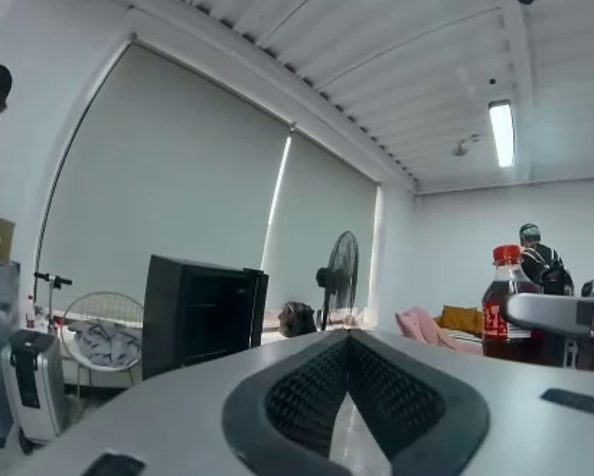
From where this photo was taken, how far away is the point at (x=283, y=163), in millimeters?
2213 millimeters.
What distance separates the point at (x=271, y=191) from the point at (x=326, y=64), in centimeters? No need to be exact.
134 centimeters.
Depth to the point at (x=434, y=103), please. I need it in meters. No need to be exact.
1.73 meters.
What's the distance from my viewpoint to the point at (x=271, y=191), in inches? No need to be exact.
84 inches.
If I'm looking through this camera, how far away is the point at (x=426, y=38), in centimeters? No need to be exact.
109 centimeters.
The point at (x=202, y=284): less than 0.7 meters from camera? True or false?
False.
